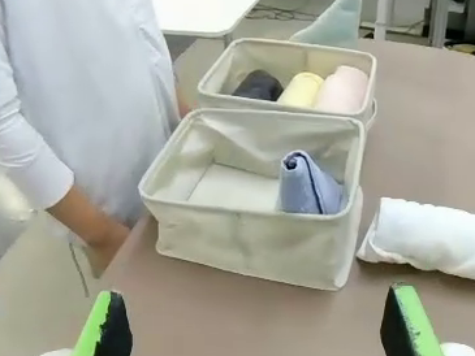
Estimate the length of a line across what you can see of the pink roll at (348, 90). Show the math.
Real size ≈ 8.2 cm
Edge pixels: (322, 86), (366, 94)
Size in the image = √((366 - 322)² + (94 - 86)²) = 45 px
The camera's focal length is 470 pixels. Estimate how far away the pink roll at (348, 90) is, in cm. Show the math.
Depth = focal length × real size / size in the image = 470 × 8.2 / 45 = 85.6 cm
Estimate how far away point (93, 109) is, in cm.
71.2
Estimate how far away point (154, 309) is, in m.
0.605
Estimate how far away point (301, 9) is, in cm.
388.0
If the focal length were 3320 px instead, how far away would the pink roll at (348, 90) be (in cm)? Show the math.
Depth = focal length × real size / size in the image = 3320 × 8.2 / 45 = 605.0 cm
